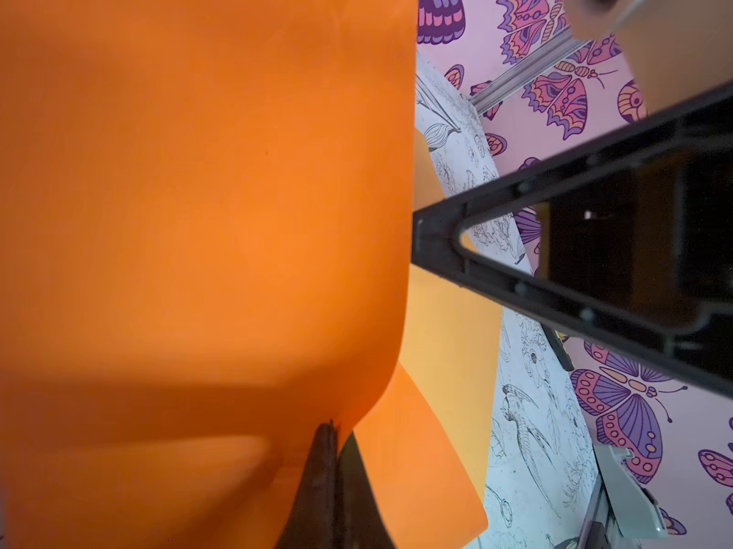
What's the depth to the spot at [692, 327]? 0.079 m.
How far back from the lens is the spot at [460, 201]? 0.095 m.
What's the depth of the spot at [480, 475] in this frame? 0.290 m.
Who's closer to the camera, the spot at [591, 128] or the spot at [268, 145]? The spot at [268, 145].
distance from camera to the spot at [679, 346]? 0.080 m.
